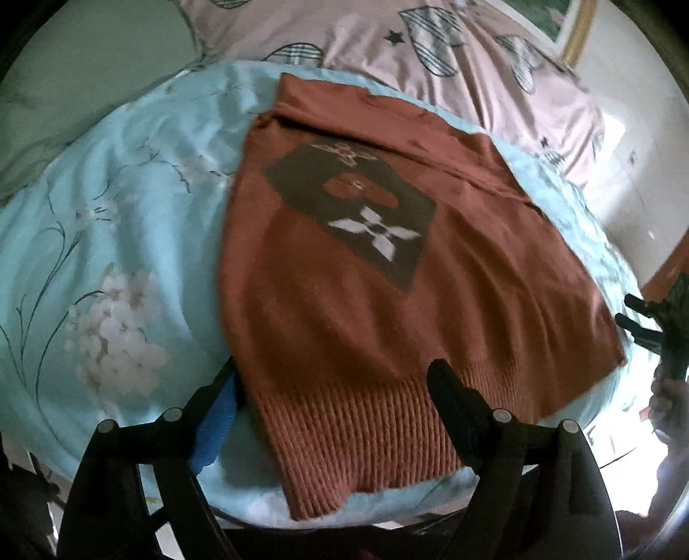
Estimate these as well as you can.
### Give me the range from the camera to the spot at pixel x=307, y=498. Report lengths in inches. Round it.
approx. 3 inches

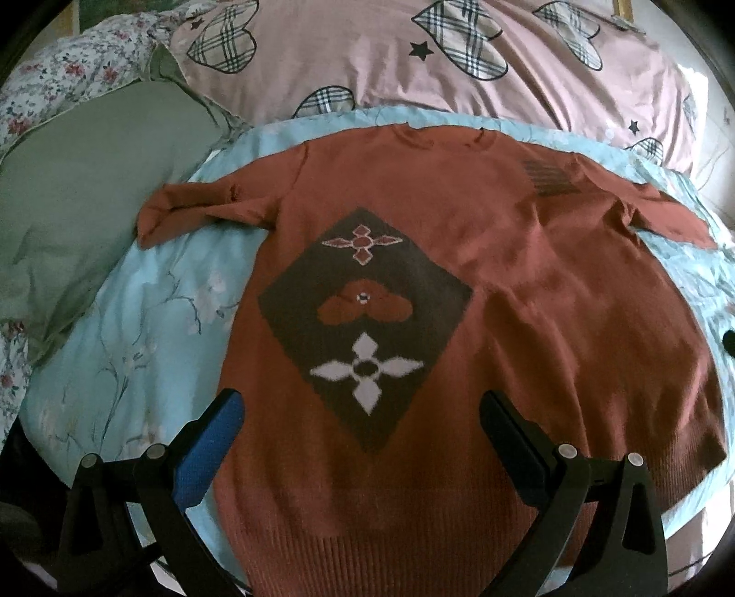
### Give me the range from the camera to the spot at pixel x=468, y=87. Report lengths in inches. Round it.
approx. 16 inches

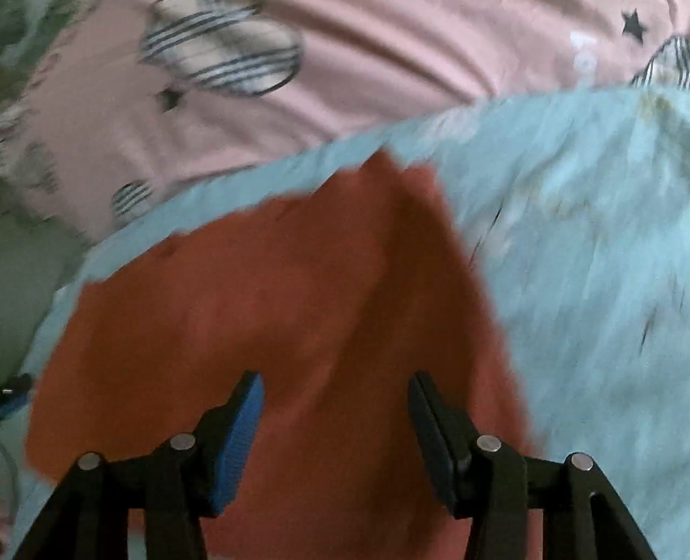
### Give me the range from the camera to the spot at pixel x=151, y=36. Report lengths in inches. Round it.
approx. 11 inches

